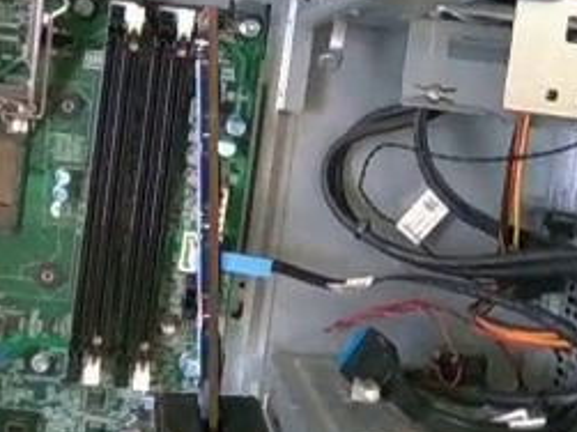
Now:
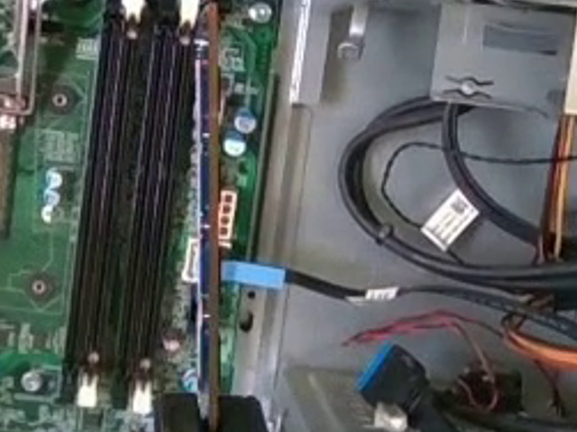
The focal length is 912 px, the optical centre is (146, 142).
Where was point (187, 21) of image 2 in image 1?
[183, 35]
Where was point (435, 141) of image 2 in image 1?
[407, 142]
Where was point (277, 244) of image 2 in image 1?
[265, 237]
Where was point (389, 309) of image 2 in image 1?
[367, 297]
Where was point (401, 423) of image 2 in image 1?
[374, 395]
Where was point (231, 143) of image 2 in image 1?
[223, 145]
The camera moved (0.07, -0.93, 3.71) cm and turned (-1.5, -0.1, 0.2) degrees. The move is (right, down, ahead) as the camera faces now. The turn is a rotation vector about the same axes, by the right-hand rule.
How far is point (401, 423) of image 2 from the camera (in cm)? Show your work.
In image 1: (374, 395)
Lens distortion: small
Corrected for the turn = (374, 395) rotated by (1.5, 0.1, -0.2) degrees = (375, 369)
Disparity in y = 369 − 423 = -54 px
Pixels from centre = 369 − 142 = 227 px
Depth = (focal length × move down − pixels from centre × move ahead) ÷ disparity = (912 × (-0.93) − 227 × 3.71) ÷ (-54) = (-848.16 − 842.17) ÷ (-54) = -1690.33 ÷ (-54) = 31.3 cm
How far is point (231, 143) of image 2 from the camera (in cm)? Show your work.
In image 1: (223, 145)
Lens distortion: small
Corrected for the turn = (223, 145) rotated by (1.5, 0.1, -0.2) degrees = (225, 121)
Disparity in y = 121 − 143 = -22 px
Pixels from centre = 121 − 142 = -21 px
Depth = (focal length × move down − pixels from centre × move ahead) ÷ disparity = (912 × (-0.93) − (-21) × 3.71) ÷ (-22) = (-848.16 − (-77.91)) ÷ (-22) = -770.25 ÷ (-22) = 35.0 cm
